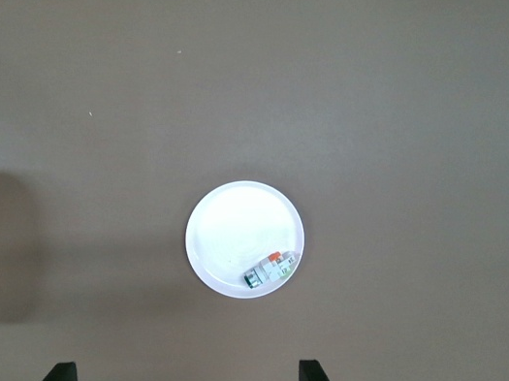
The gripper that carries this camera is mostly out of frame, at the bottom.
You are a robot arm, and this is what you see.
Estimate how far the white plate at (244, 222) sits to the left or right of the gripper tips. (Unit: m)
My estimate is 0.064 m to the right.
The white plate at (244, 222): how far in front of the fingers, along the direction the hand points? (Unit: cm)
43.6 cm ahead.
